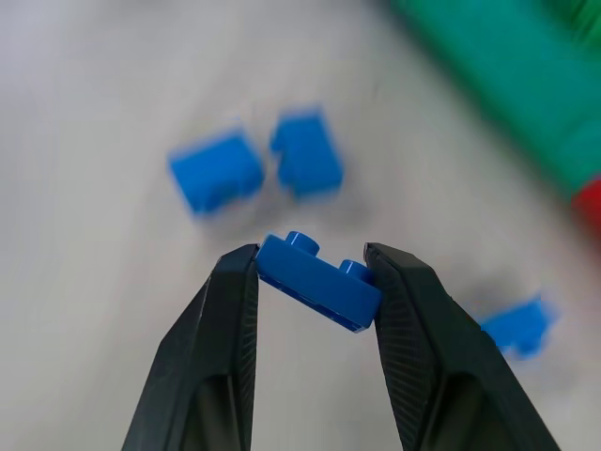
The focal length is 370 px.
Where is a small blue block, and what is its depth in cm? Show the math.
Position in the image: (316, 280)
Endpoints: (262, 244), (377, 309)
Apparent span = √((377 - 262)² + (309 - 244)²) = 132 px
Actual span ≈ 3.1 cm
Distance = focal length · actual span / apparent span = 370 · 3.1 / 132 = 8.7 cm
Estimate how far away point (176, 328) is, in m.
0.068
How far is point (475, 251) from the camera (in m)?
0.153
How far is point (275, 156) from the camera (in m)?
0.177
